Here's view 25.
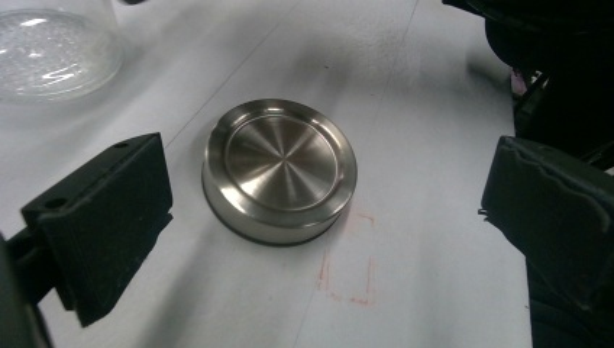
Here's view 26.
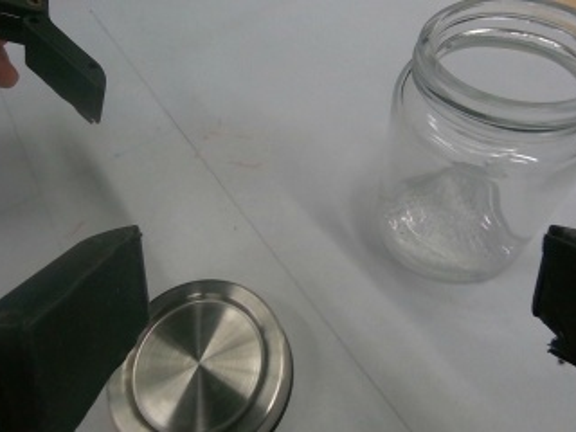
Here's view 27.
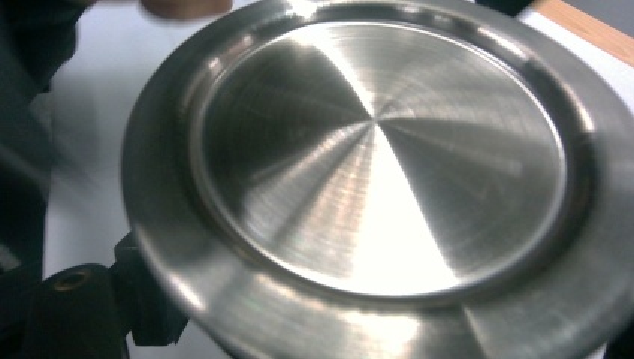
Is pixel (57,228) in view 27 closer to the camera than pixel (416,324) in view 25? No
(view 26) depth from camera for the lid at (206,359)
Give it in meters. 0.157 m
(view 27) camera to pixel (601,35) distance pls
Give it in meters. 0.376 m
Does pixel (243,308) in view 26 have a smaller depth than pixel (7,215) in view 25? No
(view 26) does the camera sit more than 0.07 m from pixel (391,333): Yes
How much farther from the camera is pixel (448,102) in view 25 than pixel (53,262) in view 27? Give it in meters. 0.056 m
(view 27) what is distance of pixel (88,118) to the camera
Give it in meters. 0.255 m
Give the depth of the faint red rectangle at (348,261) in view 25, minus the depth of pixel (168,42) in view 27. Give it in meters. -0.172 m
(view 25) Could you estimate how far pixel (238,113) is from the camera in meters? 0.151 m
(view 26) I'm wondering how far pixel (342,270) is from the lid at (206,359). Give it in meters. 0.075 m
